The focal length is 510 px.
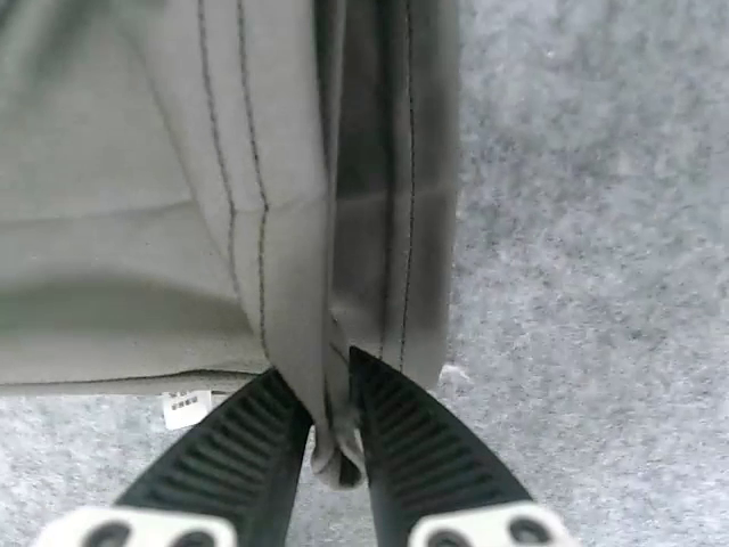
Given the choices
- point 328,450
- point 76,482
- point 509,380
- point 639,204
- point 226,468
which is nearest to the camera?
point 226,468

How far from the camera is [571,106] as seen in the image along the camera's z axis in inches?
5.26

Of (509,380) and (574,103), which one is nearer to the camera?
(574,103)

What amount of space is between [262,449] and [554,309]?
0.332ft

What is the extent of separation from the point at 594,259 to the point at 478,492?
0.092m

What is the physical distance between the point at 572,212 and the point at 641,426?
8.4 cm

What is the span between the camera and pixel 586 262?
0.498ft

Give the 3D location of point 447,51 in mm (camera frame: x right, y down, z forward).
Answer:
(17, -54, 125)

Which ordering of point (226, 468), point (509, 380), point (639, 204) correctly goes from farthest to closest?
1. point (509, 380)
2. point (639, 204)
3. point (226, 468)

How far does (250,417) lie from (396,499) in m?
0.035

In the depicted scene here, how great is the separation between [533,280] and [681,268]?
4.3cm

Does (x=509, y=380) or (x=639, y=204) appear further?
(x=509, y=380)

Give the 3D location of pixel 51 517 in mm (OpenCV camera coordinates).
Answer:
(-127, 96, 201)

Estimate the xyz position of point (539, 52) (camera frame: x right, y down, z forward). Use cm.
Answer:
(4.1, -5.5, 12.9)

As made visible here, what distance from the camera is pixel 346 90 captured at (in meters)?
0.125

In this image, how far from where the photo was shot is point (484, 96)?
0.133m

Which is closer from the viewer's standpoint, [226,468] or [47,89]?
[226,468]

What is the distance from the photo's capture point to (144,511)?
0.076 meters

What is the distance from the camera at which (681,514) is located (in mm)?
193

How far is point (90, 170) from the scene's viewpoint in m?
0.136

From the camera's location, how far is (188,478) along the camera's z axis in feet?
0.279

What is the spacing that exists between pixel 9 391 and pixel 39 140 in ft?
0.286

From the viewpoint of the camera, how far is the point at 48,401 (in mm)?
176
